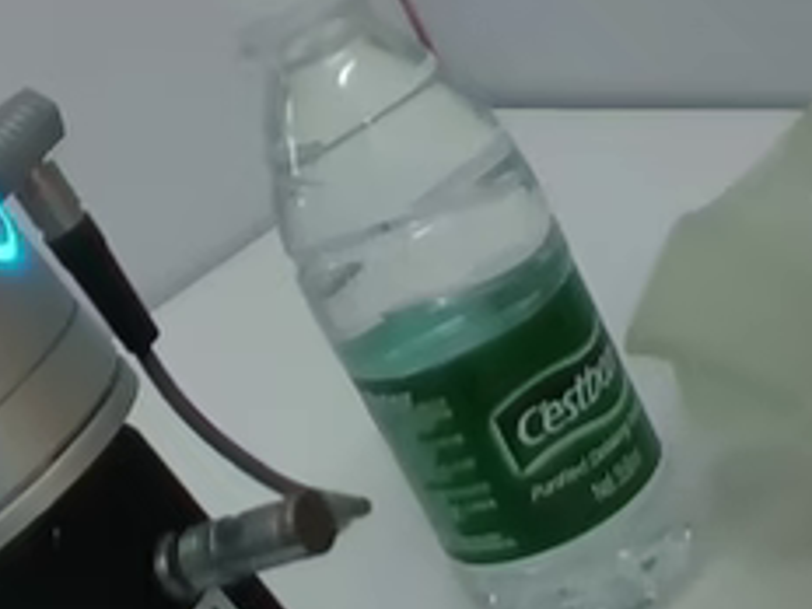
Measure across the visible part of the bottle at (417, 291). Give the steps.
Real size ≈ 5.8 cm
Edges: (330, 336), (555, 223)
Size in pixels = √((555 − 330)² + (336 − 223)²) = 252 px
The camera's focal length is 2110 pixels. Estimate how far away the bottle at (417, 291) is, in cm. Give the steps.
Distance from the camera = focal length × real size / size in pixels = 2110 × 5.8 / 252 = 48.6 cm
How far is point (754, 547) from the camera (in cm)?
51.3
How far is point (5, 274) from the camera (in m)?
0.30
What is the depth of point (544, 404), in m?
0.48
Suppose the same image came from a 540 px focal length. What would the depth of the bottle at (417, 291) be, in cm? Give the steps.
Distance from the camera = focal length × real size / size in pixels = 540 × 5.8 / 252 = 12.4 cm
